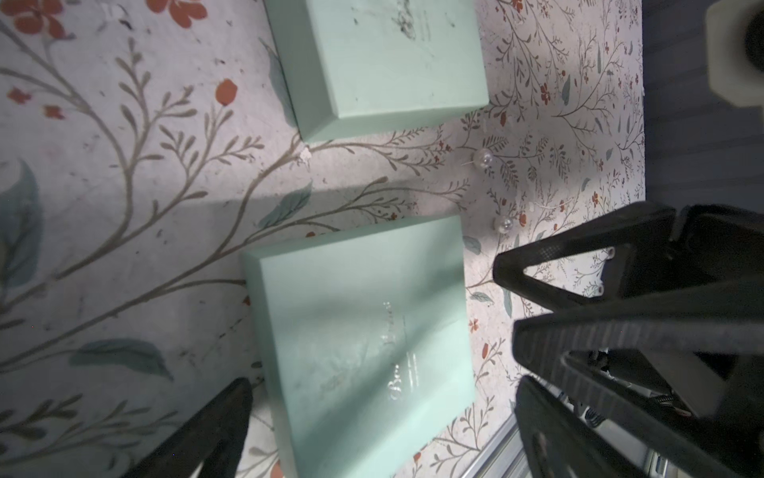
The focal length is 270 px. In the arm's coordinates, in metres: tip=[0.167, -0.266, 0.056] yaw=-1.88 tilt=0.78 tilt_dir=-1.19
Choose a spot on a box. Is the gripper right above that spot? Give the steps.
Box: pixel (364, 332)
Spot straight below the gripper: (372, 384)
Error right in the image: about -0.004 m
Error up in the image: about 0.019 m
Image right, in the arm's axes = (cos(yaw), sin(yaw)) = (cos(-1.88), sin(-1.88)) = (-0.304, -0.953)
Image up, in the arm's axes = (-sin(yaw), cos(yaw)) = (0.953, -0.304)
Move = error right * image right + error up * image up = -0.004 * (-0.304, -0.953) + 0.019 * (0.953, -0.304) = (0.019, -0.002) m
New position = tip + move = (0.167, -0.266) + (0.019, -0.002) = (0.186, -0.268) m
Distance to move = sqrt(0.019^2 + (-0.002)^2) = 0.019 m
Lined up (within 0.02 m)? 0.019 < 0.02, so yes
